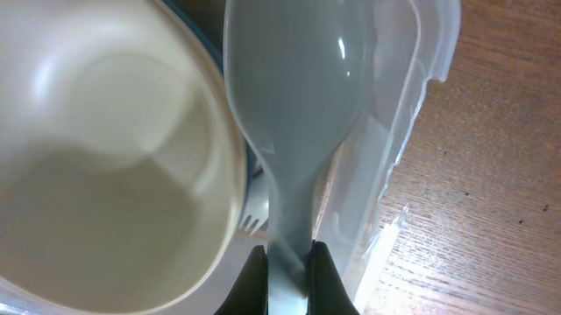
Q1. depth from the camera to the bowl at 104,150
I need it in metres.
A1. 0.187

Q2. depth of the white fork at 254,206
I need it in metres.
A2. 0.219

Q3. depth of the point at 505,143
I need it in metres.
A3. 0.177

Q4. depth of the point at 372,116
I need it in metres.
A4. 0.183

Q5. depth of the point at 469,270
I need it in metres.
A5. 0.213

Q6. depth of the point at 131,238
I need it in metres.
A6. 0.173

